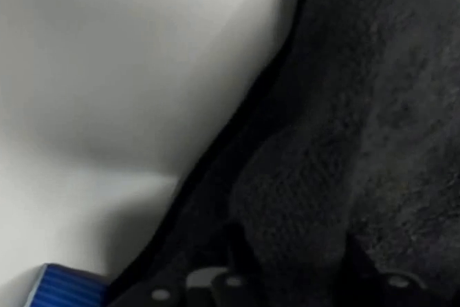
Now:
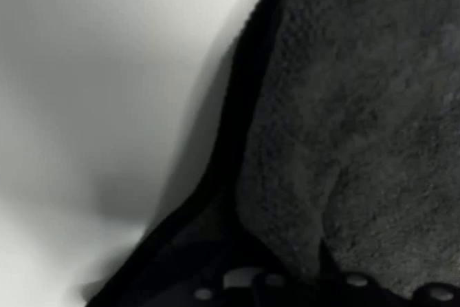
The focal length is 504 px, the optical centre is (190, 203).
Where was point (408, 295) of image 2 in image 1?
moved
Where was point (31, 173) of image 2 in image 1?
out of view
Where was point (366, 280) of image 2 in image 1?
on the gripper
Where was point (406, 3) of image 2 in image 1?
out of view
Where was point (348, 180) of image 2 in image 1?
moved
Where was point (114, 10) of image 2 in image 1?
out of view
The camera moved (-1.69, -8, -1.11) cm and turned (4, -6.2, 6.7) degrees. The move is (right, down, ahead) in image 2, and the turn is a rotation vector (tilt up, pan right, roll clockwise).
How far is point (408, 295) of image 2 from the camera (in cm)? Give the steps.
Same point in image 1: it moved, so can't triangulate
Depth ≈ 17.1 cm
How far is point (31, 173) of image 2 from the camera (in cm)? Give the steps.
Same point in image 1: out of view, so can't triangulate
Depth ≈ 16.1 cm
